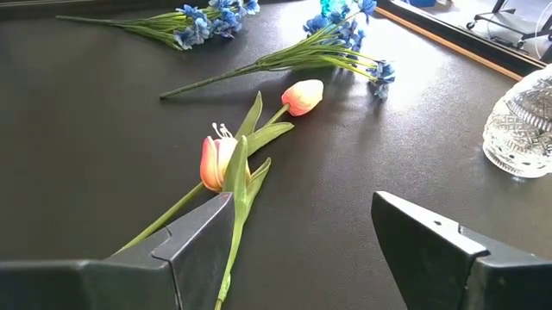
Give your best guess for how wide the pink tulip @ (302, 96) is. Say it as you would aloud. -> three centimetres
If you measured from the camera, would the pink tulip @ (302, 96) or the stem @ (178, 205) be closer? -> the stem
For this image, determine the depth of the leaf @ (255, 108). Say it as you would aloud. -> twenty-eight centimetres
